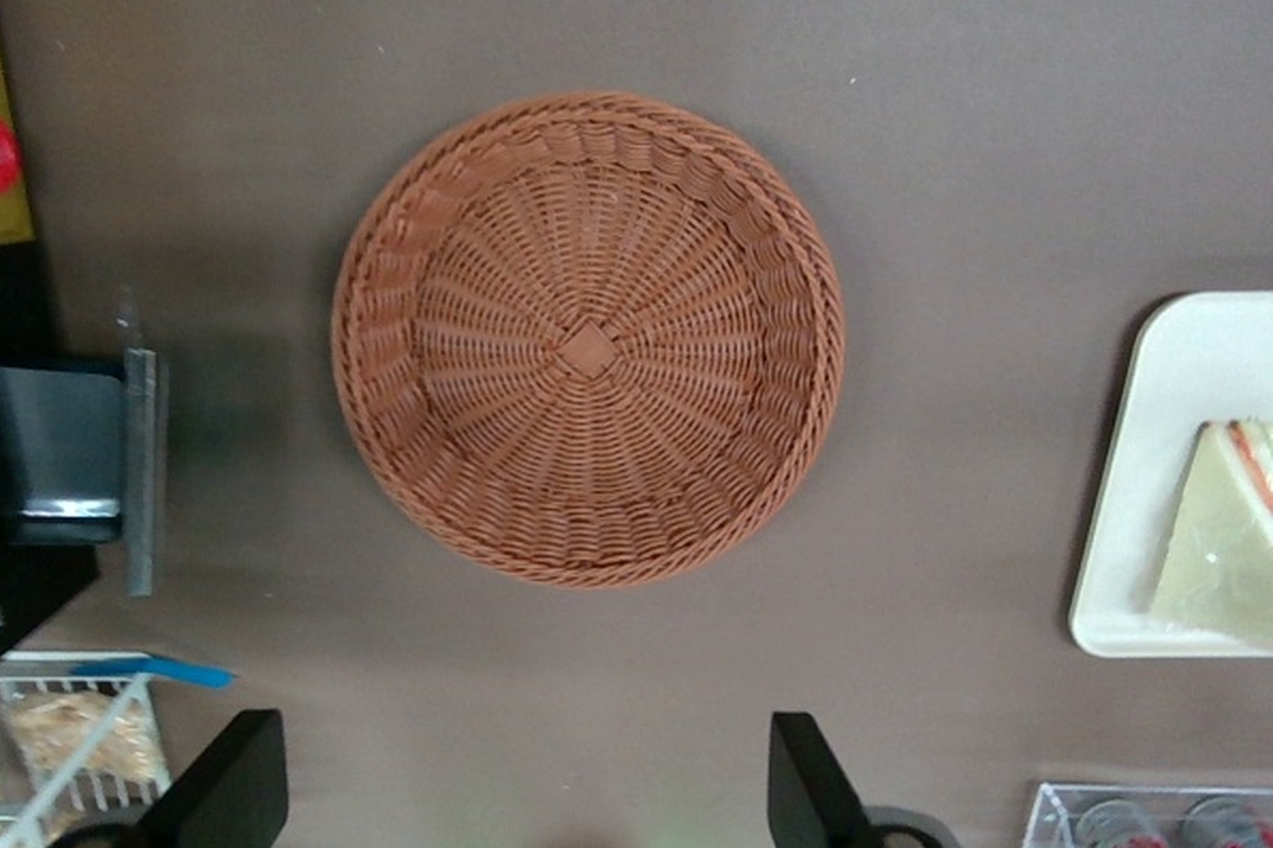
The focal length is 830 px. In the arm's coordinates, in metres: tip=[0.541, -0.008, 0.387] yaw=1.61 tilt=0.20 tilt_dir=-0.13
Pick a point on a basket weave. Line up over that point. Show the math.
Basket weave: pixel (592, 330)
Spot straight below the gripper: (592, 329)
Gap right in the image ≈ 0.000 m
Gap up in the image ≈ 0.000 m
Image right, in the arm's axes = (cos(yaw), sin(yaw)) = (cos(1.61), sin(1.61)) = (-0.039, 0.999)
Image up, in the arm's axes = (-sin(yaw), cos(yaw)) = (-0.999, -0.039)
Move = gap right * image right + gap up * image up = 0.000 * (-0.039, 0.999) + 0.000 * (-0.999, -0.039) = (0.000, 0.000) m
New position = tip + move = (0.541, -0.008) + (0.000, 0.000) = (0.541, -0.008) m
Distance to move = sqrt(0.000^2 + 0.000^2) = 0.000 m
Lined up before moving (within 0.02 m)? 0.000 < 0.02, so yes
